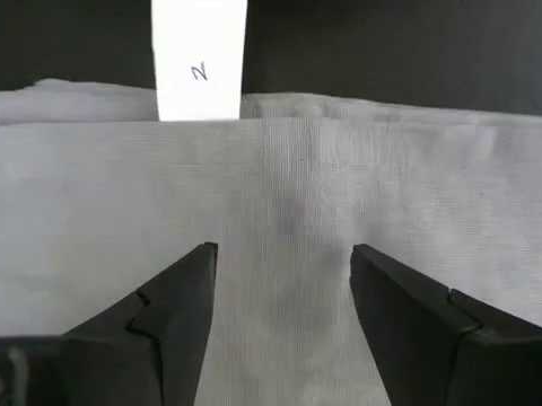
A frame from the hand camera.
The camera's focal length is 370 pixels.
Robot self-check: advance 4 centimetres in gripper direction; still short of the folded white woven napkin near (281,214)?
no
